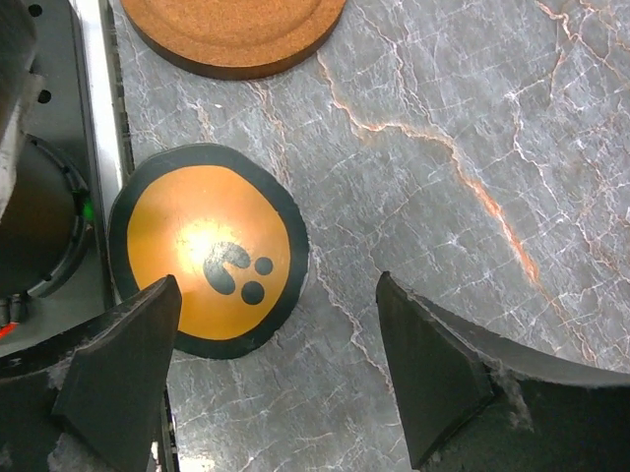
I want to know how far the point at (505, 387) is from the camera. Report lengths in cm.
Around 6.7 cm.

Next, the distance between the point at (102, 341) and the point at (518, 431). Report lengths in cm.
Around 7.6 cm.

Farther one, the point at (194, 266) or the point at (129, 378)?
The point at (194, 266).

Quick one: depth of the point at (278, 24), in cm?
Around 19.0 cm.

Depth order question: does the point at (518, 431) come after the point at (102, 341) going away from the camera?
No.

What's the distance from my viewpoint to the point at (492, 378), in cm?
Around 7.1 cm.

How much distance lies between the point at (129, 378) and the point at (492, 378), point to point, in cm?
Around 7.6 cm.

